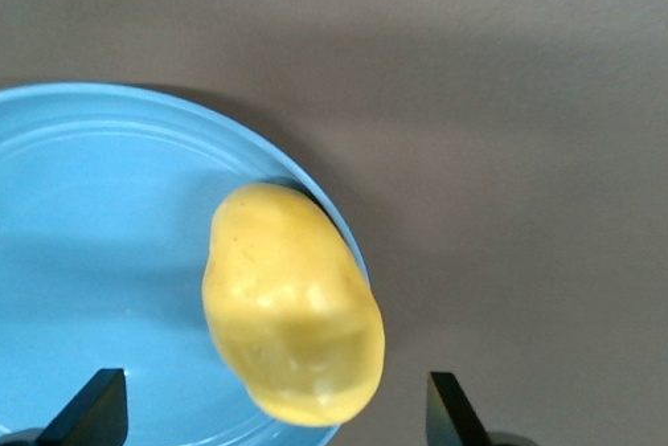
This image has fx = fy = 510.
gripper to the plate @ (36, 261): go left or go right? left
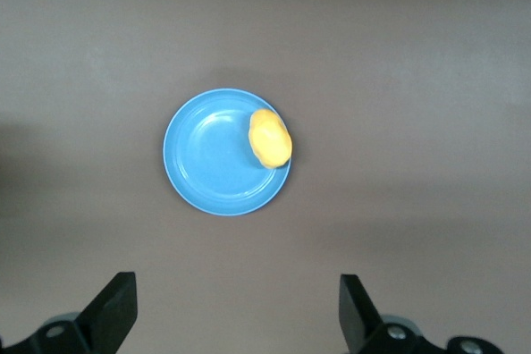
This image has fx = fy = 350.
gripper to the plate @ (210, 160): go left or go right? left
